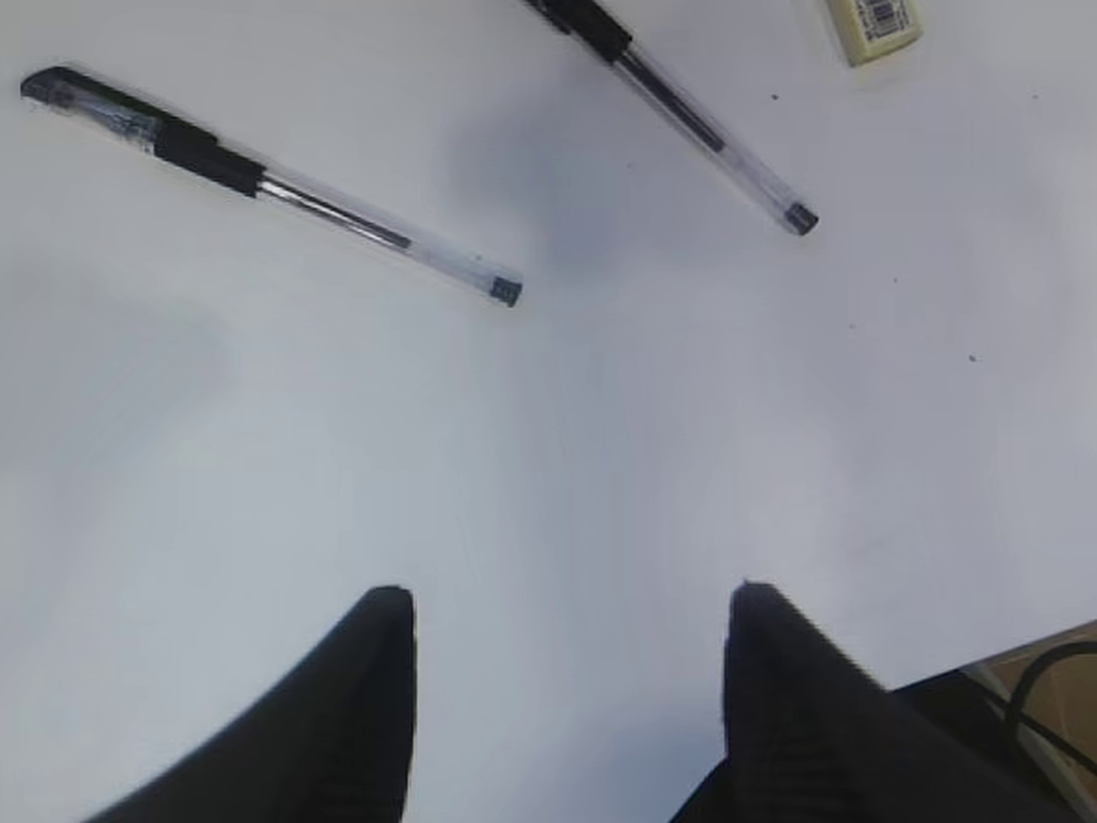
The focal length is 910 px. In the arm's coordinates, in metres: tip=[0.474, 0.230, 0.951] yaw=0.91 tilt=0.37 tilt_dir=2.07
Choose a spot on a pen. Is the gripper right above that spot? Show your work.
Pen: at (65, 89)
Going straight down, the gripper lands at: (482, 494)
Gap right in the picture ≈ -0.119 m
Gap up in the picture ≈ 0.117 m
Picture right, in the arm's axes = (cos(yaw), sin(yaw)) = (cos(0.91), sin(0.91)) = (0.614, 0.790)
Picture up, in the arm's axes = (-sin(yaw), cos(yaw)) = (-0.790, 0.614)
Move = gap right × picture right + gap up × picture up = -0.119 × (0.614, 0.790) + 0.117 × (-0.790, 0.614) = (-0.165, -0.022) m
New position = tip + move = (0.474, 0.230) + (-0.165, -0.022) = (0.309, 0.208) m
Distance to move = √((-0.165)² + (-0.022)²) = 0.166 m
Lined up (within 0.02 m)? 0.166 ≥ 0.02, so no
